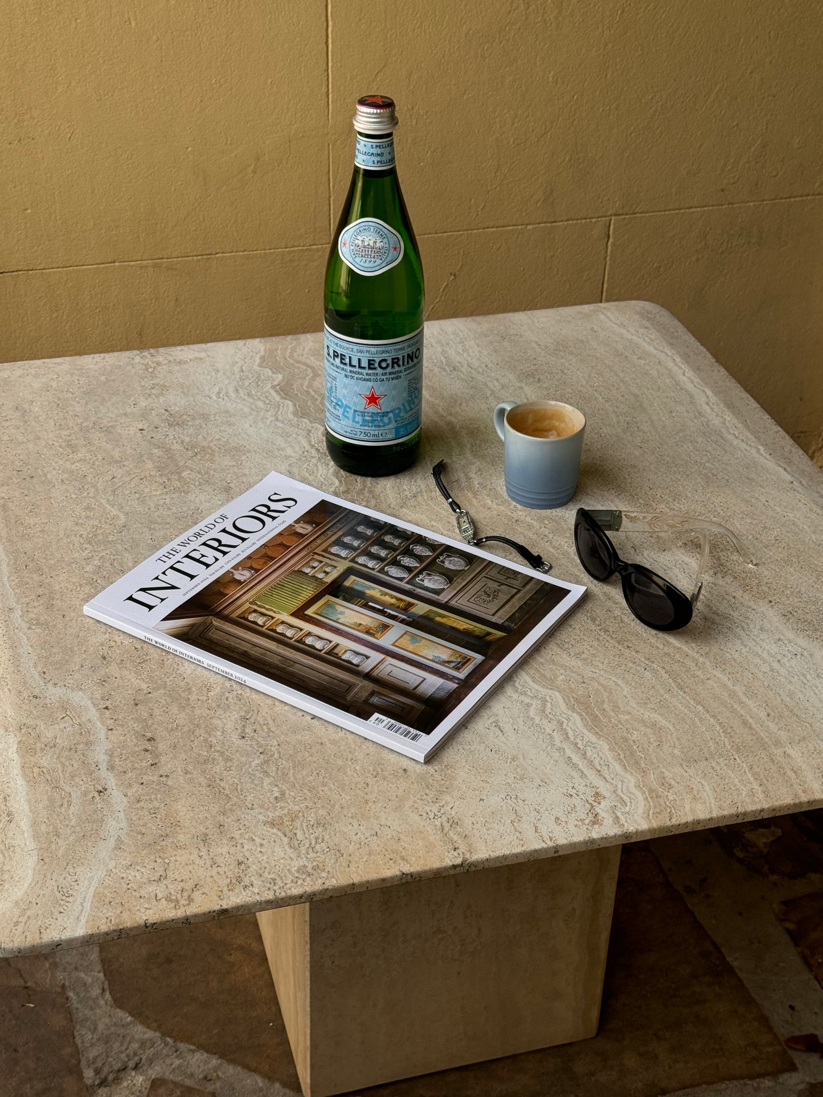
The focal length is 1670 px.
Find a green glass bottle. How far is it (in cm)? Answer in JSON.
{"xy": [373, 313], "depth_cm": 129.2}
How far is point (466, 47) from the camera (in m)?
1.820
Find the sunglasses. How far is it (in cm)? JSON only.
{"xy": [638, 577], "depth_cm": 115.3}
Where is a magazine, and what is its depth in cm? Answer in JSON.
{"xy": [343, 613], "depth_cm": 114.9}
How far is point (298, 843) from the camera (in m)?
0.997
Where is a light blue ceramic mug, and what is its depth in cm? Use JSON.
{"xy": [540, 451], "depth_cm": 123.1}
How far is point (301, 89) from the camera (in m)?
1.804
